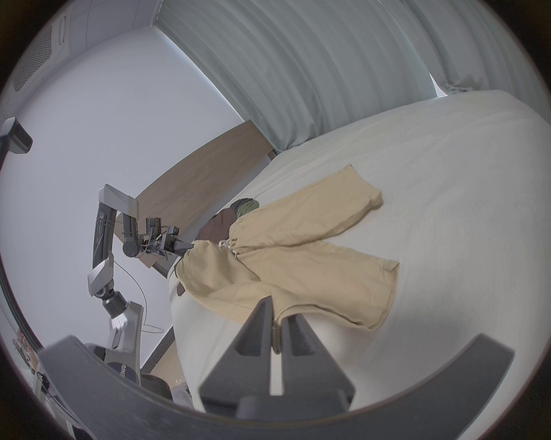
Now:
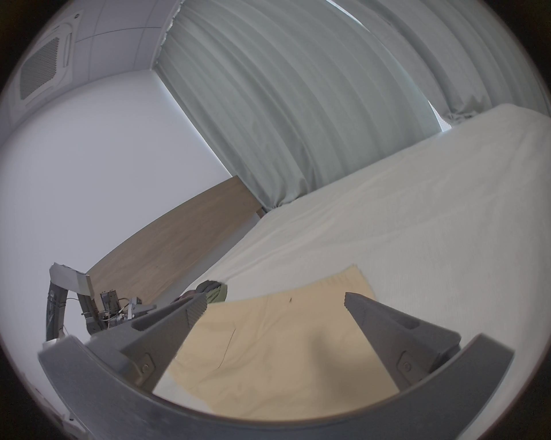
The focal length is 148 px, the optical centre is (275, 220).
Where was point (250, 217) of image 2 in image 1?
[262, 158]
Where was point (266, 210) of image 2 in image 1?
[277, 152]
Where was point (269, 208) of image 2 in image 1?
[279, 150]
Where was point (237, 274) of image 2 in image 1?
[265, 191]
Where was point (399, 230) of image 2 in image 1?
[379, 150]
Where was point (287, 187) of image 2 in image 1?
[297, 131]
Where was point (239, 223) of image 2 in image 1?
[254, 163]
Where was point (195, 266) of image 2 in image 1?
[218, 199]
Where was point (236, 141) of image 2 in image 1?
[249, 88]
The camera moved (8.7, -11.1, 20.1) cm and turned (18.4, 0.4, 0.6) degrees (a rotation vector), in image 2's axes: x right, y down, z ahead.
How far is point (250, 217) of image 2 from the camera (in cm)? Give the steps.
Match in image 1: (262, 158)
Lens distortion: small
Without the rotation = (262, 158) rotated by (-18.4, -0.4, -0.6) degrees = (262, 209)
Disparity in x = 262 − 250 = 12 px
Pixels from centre = 262 − 275 = -13 px
Depth = (focal length × move right − pixels from centre × move ahead) / disparity = (148 × 8.7 − (-13) × 20.1) / 12 = (1287.6 − (-261.3)) / 12 = 1548.9 / 12 = 129.1 cm
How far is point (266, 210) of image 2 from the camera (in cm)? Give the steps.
Match in image 1: (277, 152)
Lens distortion: small
Without the rotation = (277, 152) rotated by (-18.4, -0.4, -0.6) degrees = (275, 204)
Disparity in x = 275 − 266 = 9 px, too small to triangulate
Estimated depth ≈ 139.0 cm
